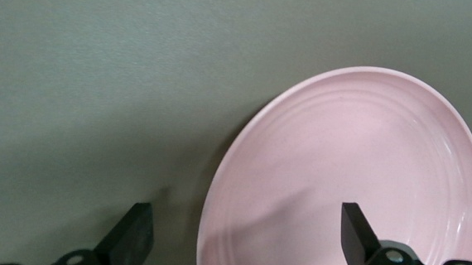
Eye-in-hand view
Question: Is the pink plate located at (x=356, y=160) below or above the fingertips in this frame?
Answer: above

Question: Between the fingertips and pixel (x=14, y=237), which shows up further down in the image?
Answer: pixel (x=14, y=237)

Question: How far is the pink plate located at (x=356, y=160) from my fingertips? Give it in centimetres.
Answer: 8.9 cm

